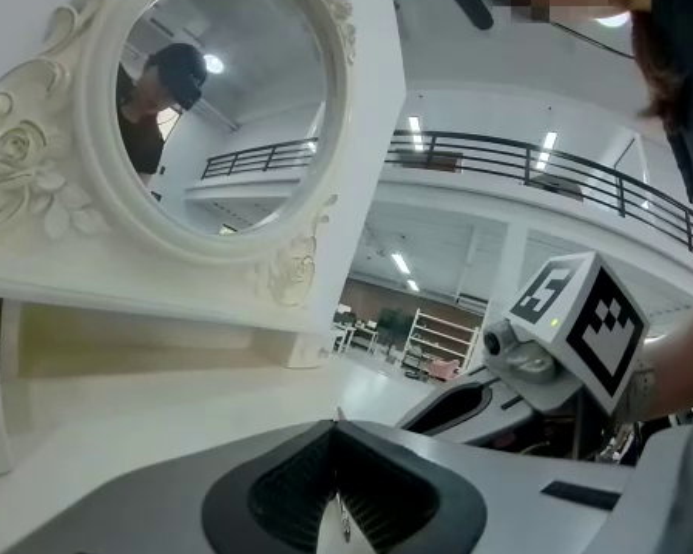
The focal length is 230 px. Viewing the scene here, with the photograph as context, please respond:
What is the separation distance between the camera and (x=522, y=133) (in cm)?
296.6

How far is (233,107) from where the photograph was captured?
467.9 cm

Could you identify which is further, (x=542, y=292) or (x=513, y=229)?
(x=513, y=229)

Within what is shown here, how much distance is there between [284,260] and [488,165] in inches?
135.51

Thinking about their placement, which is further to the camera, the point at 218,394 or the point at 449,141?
the point at 449,141

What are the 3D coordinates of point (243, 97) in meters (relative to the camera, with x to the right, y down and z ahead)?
(-2.289, -4.230, 4.519)

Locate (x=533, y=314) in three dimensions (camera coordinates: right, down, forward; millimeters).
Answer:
(119, 20, 126)

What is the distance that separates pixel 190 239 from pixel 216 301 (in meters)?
0.123

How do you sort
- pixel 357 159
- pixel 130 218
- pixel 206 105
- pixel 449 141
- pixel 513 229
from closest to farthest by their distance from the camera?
pixel 130 218 → pixel 357 159 → pixel 513 229 → pixel 449 141 → pixel 206 105

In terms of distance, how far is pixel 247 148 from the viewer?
499.4cm

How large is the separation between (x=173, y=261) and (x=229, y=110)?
641.5 centimetres

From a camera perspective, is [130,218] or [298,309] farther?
[298,309]

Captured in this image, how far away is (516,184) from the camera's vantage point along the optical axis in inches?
92.88

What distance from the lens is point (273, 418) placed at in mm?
222

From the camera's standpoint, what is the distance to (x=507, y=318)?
157 millimetres

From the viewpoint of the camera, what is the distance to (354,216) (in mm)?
797

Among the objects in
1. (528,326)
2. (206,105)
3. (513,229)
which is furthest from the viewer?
(206,105)

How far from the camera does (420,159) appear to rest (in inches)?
126.11

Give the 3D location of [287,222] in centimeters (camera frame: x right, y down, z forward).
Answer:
(-12.3, -11.6, 48.5)

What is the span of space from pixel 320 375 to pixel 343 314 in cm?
570.2

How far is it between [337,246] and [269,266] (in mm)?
296

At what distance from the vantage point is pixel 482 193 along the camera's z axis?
253.7cm
